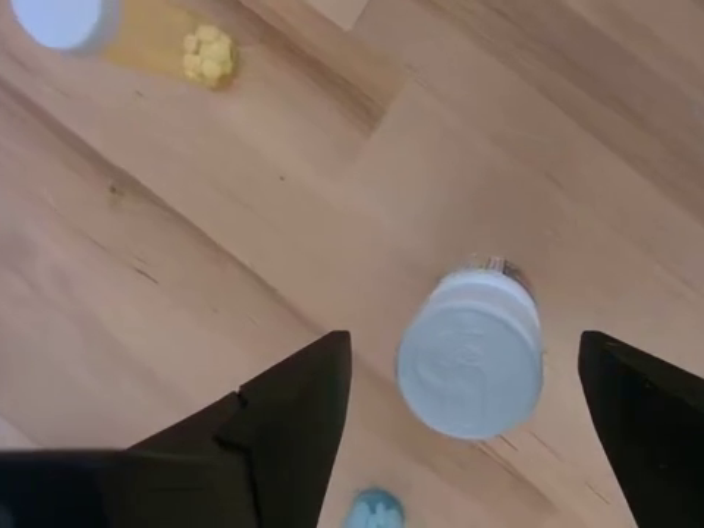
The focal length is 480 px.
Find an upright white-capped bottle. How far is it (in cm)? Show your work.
Position in the image: (470, 352)
Edges: (398, 352), (542, 347)
Apparent size = sqrt((542 - 398)**2 + (352 - 347)**2) = 144 px
True size ~ 3.2 cm
Depth = focal length * true size / apparent size = 480 * 3.2 / 144 = 10.7 cm
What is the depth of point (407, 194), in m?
0.170
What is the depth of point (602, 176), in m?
0.157
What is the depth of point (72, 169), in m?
0.193
